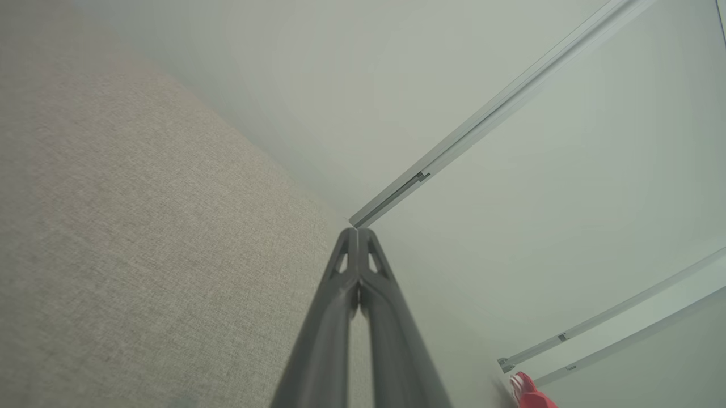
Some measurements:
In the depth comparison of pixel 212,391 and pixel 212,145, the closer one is pixel 212,391.
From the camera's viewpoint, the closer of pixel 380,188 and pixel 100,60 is pixel 100,60.
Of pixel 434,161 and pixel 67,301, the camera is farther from pixel 434,161.
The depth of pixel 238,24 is 57.5 cm.
